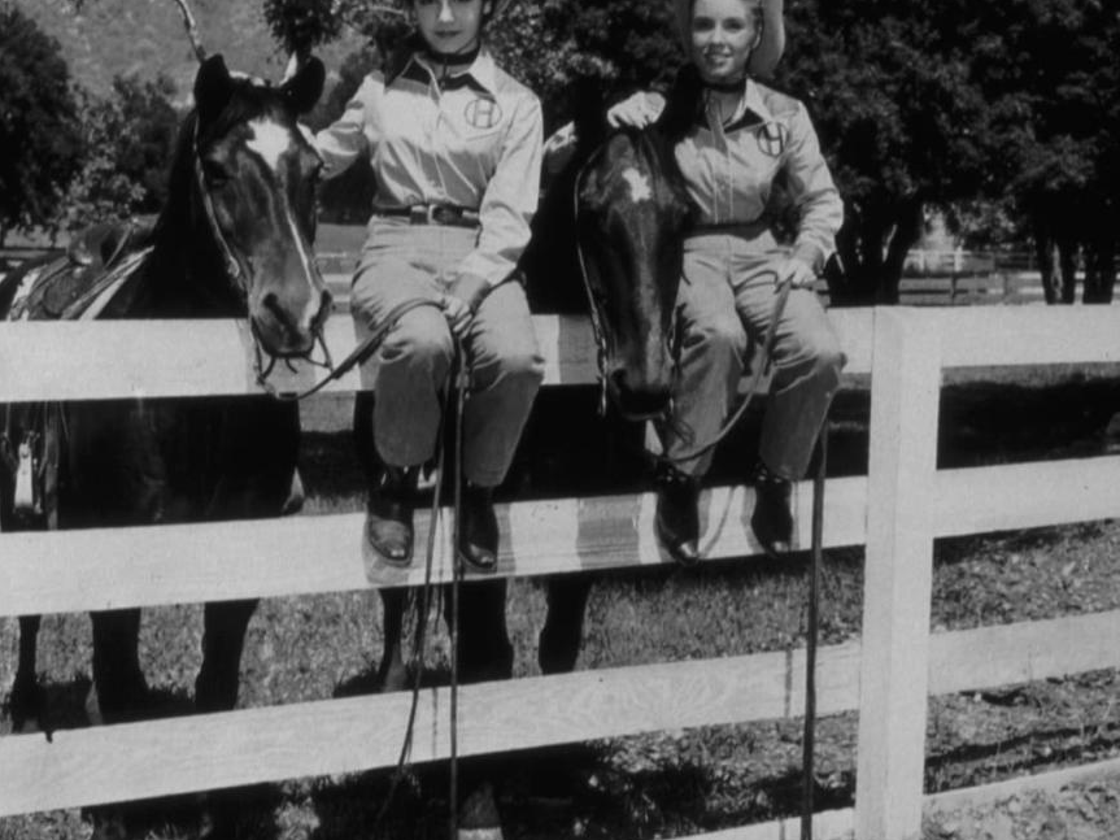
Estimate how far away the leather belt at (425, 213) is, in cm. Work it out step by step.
Edges: (372, 210), (478, 216)
Physical span ≈ 28.3 cm
Apparent span = √((478 − 372)² + (216 − 210)²) = 106 px
Focal length ≈ 1500 px
Distance from the camera = focal length × physical span / apparent span = 1500 × 28.3 / 106 = 400.5 cm
